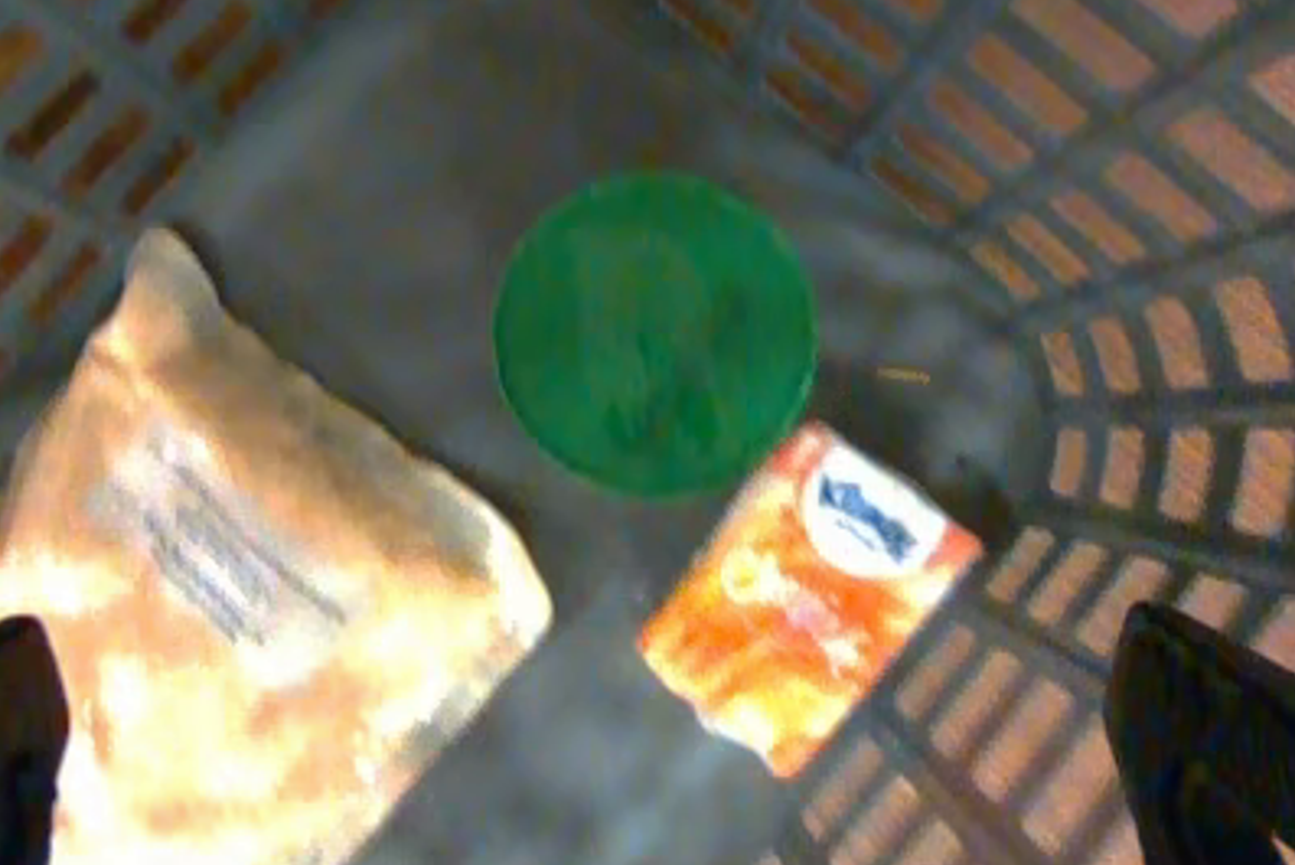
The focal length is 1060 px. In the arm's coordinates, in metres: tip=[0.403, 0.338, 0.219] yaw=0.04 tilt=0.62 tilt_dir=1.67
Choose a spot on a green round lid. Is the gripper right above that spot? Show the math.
Green round lid: at (660, 298)
Spot straight below the gripper: (618, 535)
Error right in the image ~ 0.010 m
Error up in the image ~ 0.052 m
Image right, in the arm's axes = (cos(yaw), sin(yaw)) = (cos(0.04), sin(0.04)) = (0.999, 0.040)
Image up, in the arm's axes = (-sin(yaw), cos(yaw)) = (-0.040, 0.999)
Move = error right * image right + error up * image up = 0.010 * (0.999, 0.040) + 0.052 * (-0.040, 0.999) = (0.008, 0.052) m
Target = tip + move = (0.403, 0.338) + (0.008, 0.052) = (0.411, 0.390) m
Distance to move = sqrt(0.008**2 + 0.052**2) = 0.053 m
Lined up (within 0.02 m)? 0.053 >= 0.02, so no
